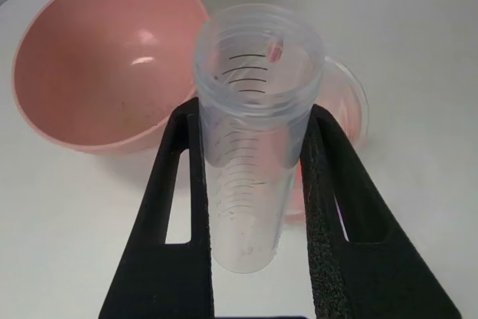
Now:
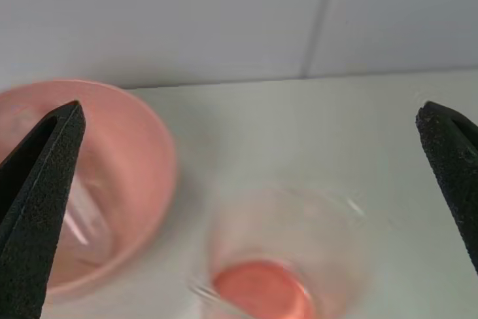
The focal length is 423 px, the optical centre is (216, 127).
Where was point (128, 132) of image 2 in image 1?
[181, 14]
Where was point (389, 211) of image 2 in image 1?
[438, 83]
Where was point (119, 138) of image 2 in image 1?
[176, 19]
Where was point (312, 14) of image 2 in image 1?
out of view
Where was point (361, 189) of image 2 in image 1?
[413, 62]
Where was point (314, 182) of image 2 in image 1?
[364, 55]
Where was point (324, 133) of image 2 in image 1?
[383, 4]
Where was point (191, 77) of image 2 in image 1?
out of view
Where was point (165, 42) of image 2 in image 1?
out of view
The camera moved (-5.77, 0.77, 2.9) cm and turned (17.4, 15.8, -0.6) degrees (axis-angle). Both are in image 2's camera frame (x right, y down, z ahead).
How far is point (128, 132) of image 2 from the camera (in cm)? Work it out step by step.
Same point in image 1: (181, 14)
Lens distortion: small
Corrected for the turn = (181, 14) rotated by (-17.4, -15.8, 0.6) degrees = (61, 142)
Disparity in x = 61 - 128 = -67 px
Pixels from centre = 61 - 216 = -155 px
Depth = (focal length * move right - pixels from centre * move ahead) / disparity = (423 * (-5.77) - (-155) * 2.9) / (-67) = (-2440.71 - (-449.5)) / (-67) = -1991.21 / (-67) = 29.7 cm
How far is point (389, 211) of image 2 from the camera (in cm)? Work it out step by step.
Same point in image 1: (438, 83)
Lens distortion: small
Corrected for the turn = (438, 83) rotated by (-17.4, -15.8, 0.6) degrees = (306, 213)
Disparity in x = 306 - 389 = -83 px
Pixels from centre = 306 - 216 = 90 px
Depth = (focal length * move right - pixels from centre * move ahead) / disparity = (423 * (-5.77) - 90 * 2.9) / (-83) = (-2440.71 - 261) / (-83) = -2701.71 / (-83) = 32.6 cm
